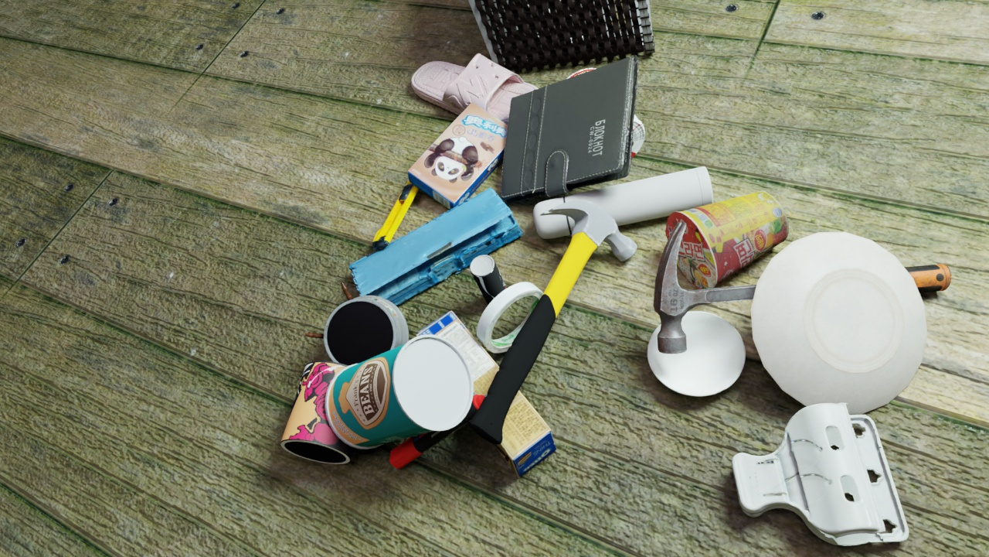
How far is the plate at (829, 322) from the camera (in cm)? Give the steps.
Edge pixels: (850, 233), (850, 412)
True size across the line of sight ≈ 18.2 cm
Size in the image = 412 − 233 = 179 px
Focal length ≈ 710 px
Depth = focal length × true size ÷ size in the image = 710 × 18.2 ÷ 179 = 72.2 cm
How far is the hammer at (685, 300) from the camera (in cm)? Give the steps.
Edge pixels: (656, 341), (950, 272)
True size across the line of sight ≈ 32.5 cm
Size in the image = √((950 − 656)² + (341 − 272)²) = 302 px
Depth = focal length × true size ÷ size in the image = 710 × 32.5 ÷ 302 = 76.4 cm
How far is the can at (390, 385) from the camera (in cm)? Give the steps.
Edge pixels: (326, 409), (470, 374)
True size across the line of sight ≈ 16.3 cm
Size in the image = √((470 − 326)² + (409 − 374)²) = 148 px
Depth = focal length × true size ÷ size in the image = 710 × 16.3 ÷ 148 = 78.2 cm
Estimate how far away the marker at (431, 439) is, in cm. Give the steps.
Edge pixels: (390, 463), (485, 398)
True size across the line of sight ≈ 12.8 cm
Size in the image = √((485 − 390)² + (463 − 398)²) = 115 px
Depth = focal length × true size ÷ size in the image = 710 × 12.8 ÷ 115 = 79.0 cm
